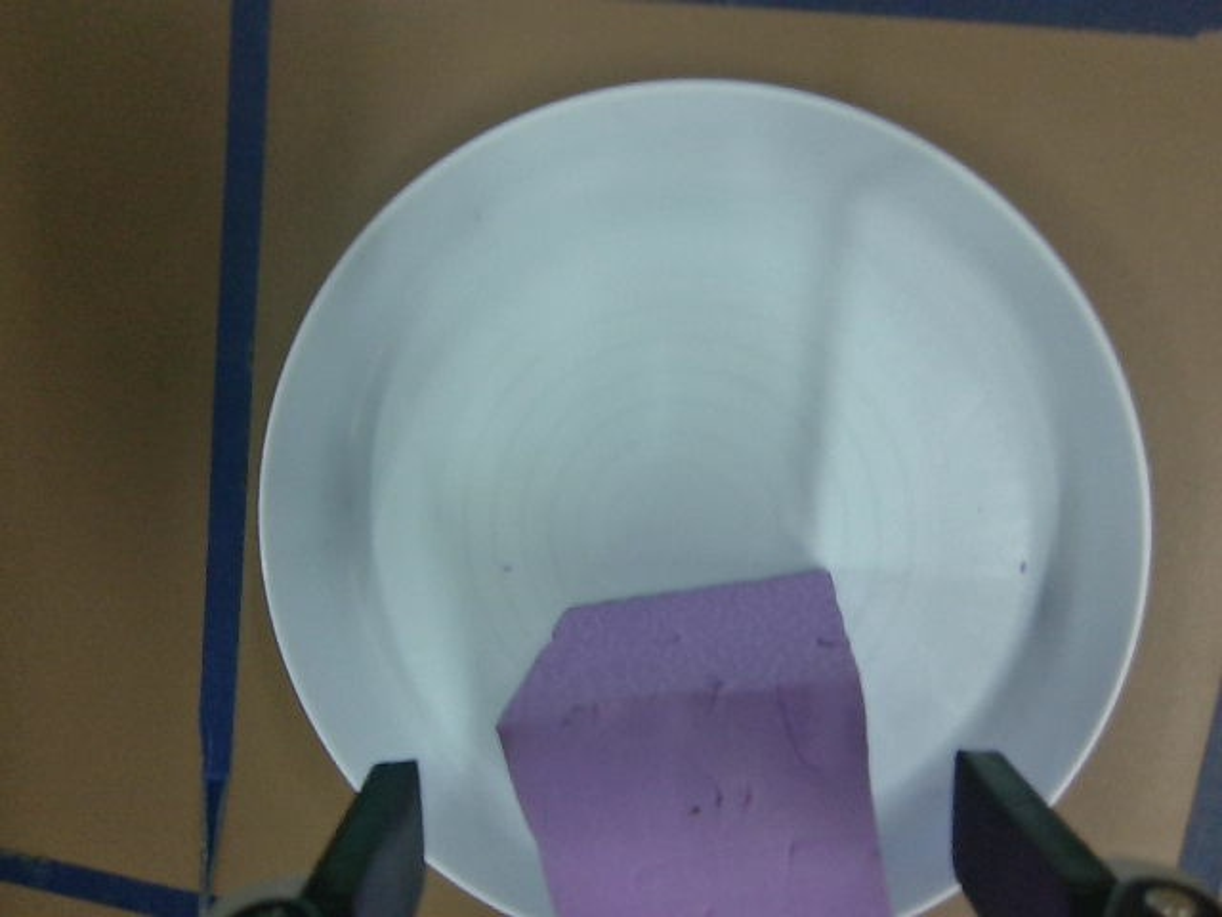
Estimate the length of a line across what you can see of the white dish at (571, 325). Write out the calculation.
Real size ≈ 19.8 cm
Edge pixels: (260, 502), (1148, 493)
Size in pixels = sqrt((1148 - 260)^2 + (502 - 493)^2) = 888 px
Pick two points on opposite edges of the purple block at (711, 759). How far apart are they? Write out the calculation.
Real size ≈ 6.4 cm
Edge pixels: (514, 784), (865, 741)
Size in pixels = sqrt((865 - 514)^2 + (784 - 741)^2) = 354 px
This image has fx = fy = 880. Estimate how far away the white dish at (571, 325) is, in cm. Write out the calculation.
Depth = focal length * real size / size in pixels = 880 * 19.8 / 888 = 19.6 cm
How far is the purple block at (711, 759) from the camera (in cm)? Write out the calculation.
Depth = focal length * real size / size in pixels = 880 * 6.4 / 354 = 15.9 cm
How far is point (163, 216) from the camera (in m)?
0.221
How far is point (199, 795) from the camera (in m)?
0.243
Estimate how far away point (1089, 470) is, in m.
0.188
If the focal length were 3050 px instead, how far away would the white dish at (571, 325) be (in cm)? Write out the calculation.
Depth = focal length * real size / size in pixels = 3050 * 19.8 / 888 = 68.0 cm
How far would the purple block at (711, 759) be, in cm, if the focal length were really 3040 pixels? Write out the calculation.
Depth = focal length * real size / size in pixels = 3040 * 6.4 / 354 = 55.0 cm
